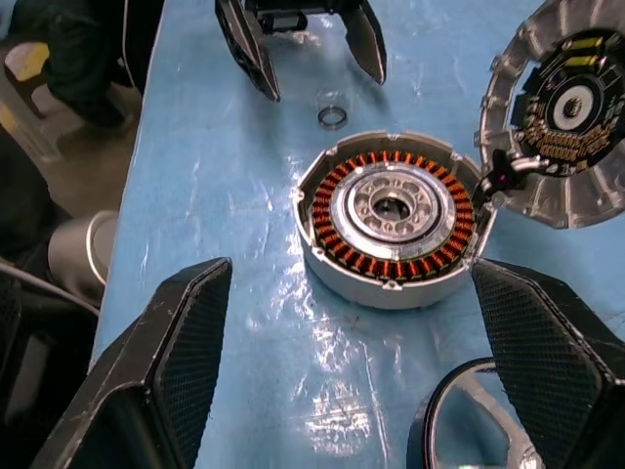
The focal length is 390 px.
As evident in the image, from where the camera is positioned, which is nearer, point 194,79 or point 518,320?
point 518,320

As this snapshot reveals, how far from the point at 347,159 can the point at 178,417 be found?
0.17 m

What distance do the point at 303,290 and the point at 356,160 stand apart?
7.5 centimetres

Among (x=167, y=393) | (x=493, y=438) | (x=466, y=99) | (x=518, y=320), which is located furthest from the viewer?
(x=466, y=99)

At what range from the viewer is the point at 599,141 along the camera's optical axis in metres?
0.14

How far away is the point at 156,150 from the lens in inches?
10.06

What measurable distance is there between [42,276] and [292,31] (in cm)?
28.2

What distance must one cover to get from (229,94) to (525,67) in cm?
19.3

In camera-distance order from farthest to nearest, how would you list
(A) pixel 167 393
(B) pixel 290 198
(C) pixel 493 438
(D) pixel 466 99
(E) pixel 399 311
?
(D) pixel 466 99, (B) pixel 290 198, (E) pixel 399 311, (C) pixel 493 438, (A) pixel 167 393

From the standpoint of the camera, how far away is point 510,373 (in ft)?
0.28

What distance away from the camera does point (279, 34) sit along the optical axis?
12.95 inches

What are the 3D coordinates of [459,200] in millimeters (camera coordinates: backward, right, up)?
(-189, 75, 18)

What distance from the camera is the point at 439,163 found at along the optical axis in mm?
206

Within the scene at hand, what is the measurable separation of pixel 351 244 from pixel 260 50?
13.3 centimetres

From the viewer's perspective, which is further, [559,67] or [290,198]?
[290,198]

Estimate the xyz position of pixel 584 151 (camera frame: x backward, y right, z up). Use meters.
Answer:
(-0.144, 0.105, 0.032)

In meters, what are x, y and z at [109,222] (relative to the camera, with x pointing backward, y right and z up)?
(-0.340, -0.174, 0.013)

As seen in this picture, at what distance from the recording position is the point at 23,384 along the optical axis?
0.762 ft

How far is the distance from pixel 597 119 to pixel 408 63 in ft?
0.60

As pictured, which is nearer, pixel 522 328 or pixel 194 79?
pixel 522 328

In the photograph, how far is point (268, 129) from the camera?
259 mm

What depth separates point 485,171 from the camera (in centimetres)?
18.4

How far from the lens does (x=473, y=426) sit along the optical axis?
5.88 inches
